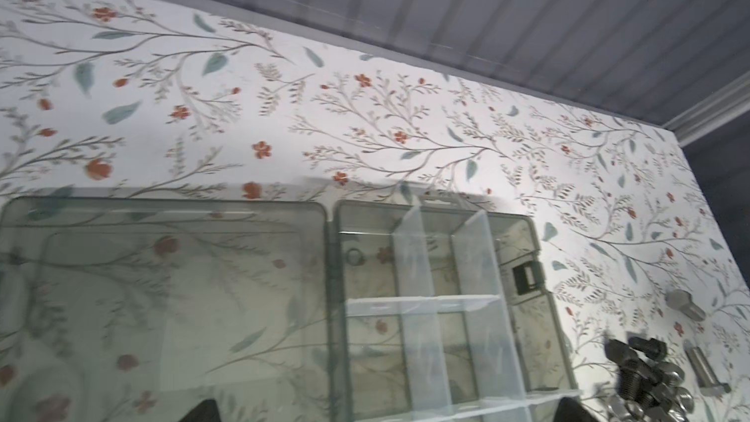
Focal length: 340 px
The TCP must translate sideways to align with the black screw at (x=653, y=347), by 30.1 centimetres right.
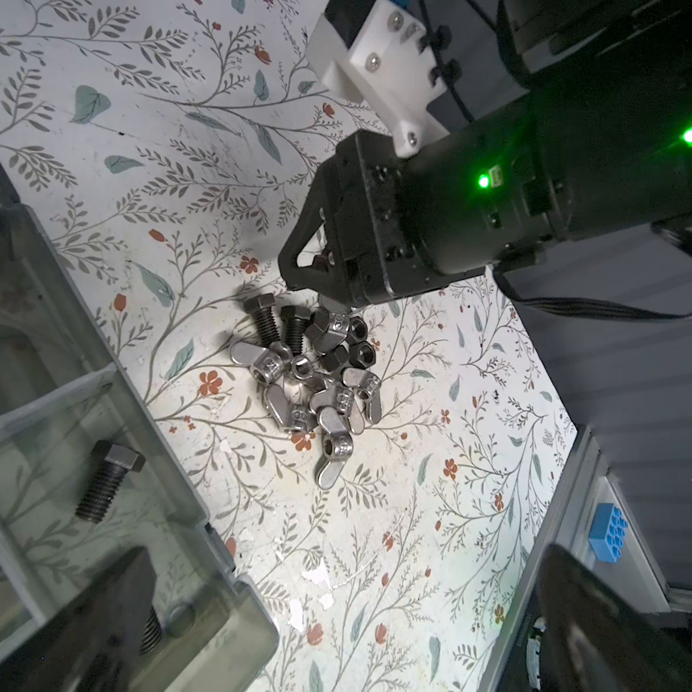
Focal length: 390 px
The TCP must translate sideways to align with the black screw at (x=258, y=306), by 5.6 centimetres left.
